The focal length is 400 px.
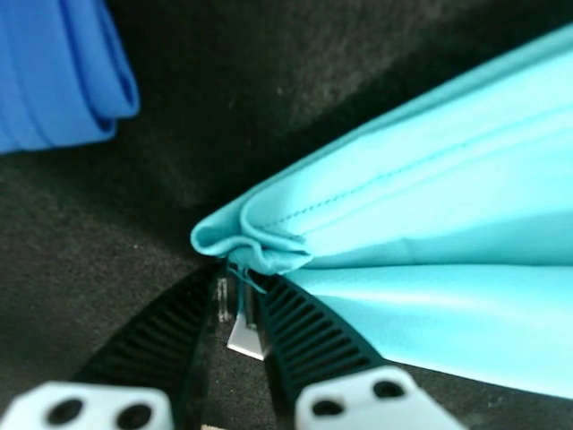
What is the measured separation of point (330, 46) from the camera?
0.330 ft

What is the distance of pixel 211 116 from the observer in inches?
4.35

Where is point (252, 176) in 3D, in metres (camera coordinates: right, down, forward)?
(-0.010, -0.011, 0.122)

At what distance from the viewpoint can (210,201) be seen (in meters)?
0.126

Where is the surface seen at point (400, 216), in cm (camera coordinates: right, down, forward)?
(3.5, 0.0, 12.3)

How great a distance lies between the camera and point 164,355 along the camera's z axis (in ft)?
0.289

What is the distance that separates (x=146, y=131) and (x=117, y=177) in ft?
0.061

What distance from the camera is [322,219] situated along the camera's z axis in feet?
0.399

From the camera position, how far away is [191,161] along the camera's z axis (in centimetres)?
11.8

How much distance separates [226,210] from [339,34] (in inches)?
2.27

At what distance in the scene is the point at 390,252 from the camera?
0.132 meters

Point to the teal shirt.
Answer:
(260,246)

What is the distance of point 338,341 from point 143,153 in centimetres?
7.4

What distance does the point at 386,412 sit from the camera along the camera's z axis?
7.2 cm

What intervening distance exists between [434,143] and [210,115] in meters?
0.061
